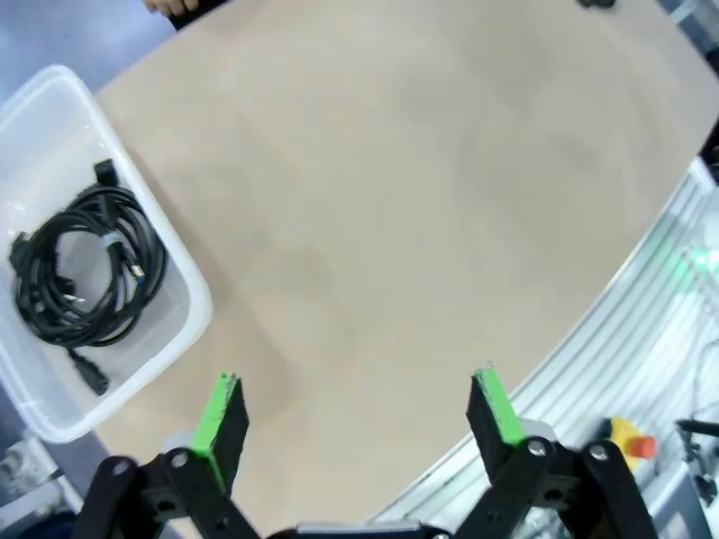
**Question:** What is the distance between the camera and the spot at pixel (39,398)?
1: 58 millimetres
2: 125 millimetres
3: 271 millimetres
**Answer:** 3

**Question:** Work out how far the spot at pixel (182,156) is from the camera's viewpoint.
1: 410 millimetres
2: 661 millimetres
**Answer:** 1

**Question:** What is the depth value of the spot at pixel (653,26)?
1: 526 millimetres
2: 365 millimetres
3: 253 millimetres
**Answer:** 1

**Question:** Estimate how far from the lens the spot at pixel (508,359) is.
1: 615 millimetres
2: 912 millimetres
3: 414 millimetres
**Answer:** 3

